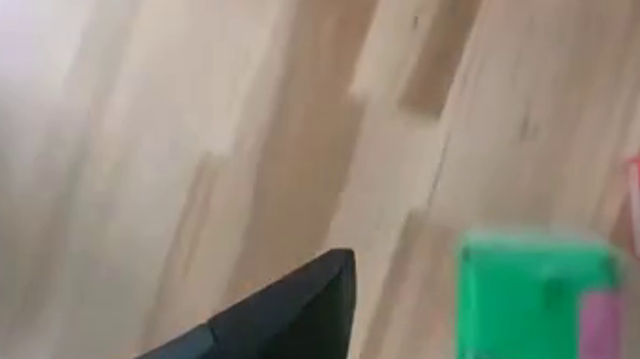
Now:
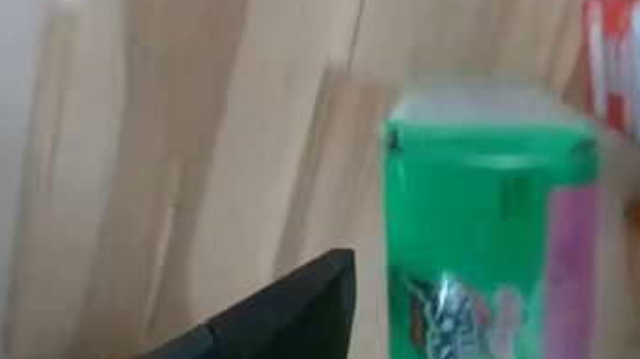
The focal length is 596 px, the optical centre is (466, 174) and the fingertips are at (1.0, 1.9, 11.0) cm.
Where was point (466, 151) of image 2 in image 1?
[517, 260]
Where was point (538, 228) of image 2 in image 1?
[572, 321]
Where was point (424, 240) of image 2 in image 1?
[485, 329]
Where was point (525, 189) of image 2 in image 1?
[561, 290]
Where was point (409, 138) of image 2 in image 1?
[476, 250]
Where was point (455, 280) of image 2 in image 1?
out of view
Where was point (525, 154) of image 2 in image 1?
[560, 264]
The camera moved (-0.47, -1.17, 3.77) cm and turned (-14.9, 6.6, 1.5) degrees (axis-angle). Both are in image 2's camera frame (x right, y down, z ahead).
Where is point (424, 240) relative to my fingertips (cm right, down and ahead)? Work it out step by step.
Same point in image 1: (485, 329)
Lens distortion: small
With the camera's turn undone = (485, 329) rotated by (14.9, -6.6, -1.5) degrees = (418, 171)
Disparity in y = 171 − 240 = -69 px
Pixels from centre = 171 − 174 = -3 px
Depth = (focal length × move down − pixels from centre × move ahead) ÷ disparity = (596 × (-1.17) − (-3) × 3.77) ÷ (-69) = (-697.32 − (-11.31)) ÷ (-69) = -686.01 ÷ (-69) = 9.9 cm
Right of the camera = (x − centre x) × depth ÷ focal length = (424 − 466) × 9.9 ÷ 596 = -0.7 cm
Down from the camera = (y − centre y) × depth ÷ focal length = (240 − 174) × 9.9 ÷ 596 = 1.1 cm
Offset = (right, down, depth) − fingertips = (-0.7, 1.1, 9.9) − (1.0, 1.9, 11.0) = (-1.7, -0.8, -1.1) cm
Is that point where the fingertips would close? maybe
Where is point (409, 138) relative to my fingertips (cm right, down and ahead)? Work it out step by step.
Same point in image 1: (476, 250)
Lens distortion: small
With the camera's turn undone = (476, 250) rotated by (14.9, -6.6, -1.5) degrees = (407, 95)
Disparity in y = 95 − 138 = -43 px
Pixels from centre = 95 − 174 = -79 px
Depth = (focal length × move down − pixels from centre × move ahead) ÷ disparity = (596 × (-1.17) − (-79) × 3.77) ÷ (-43) = (-697.32 − (-297.83)) ÷ (-43) = -399.49 ÷ (-43) = 9.3 cm
Right of the camera = (x − centre x) × depth ÷ focal length = (409 − 466) × 9.3 ÷ 596 = -0.9 cm
Down from the camera = (y − centre y) × depth ÷ focal length = (138 − 174) × 9.3 ÷ 596 = -0.6 cm
Offset = (right, down, depth) − fingertips = (-0.9, -0.6, 9.3) − (1.0, 1.9, 11.0) = (-1.9, -2.5, -1.7) cm
Is that point where the fingertips would close? no
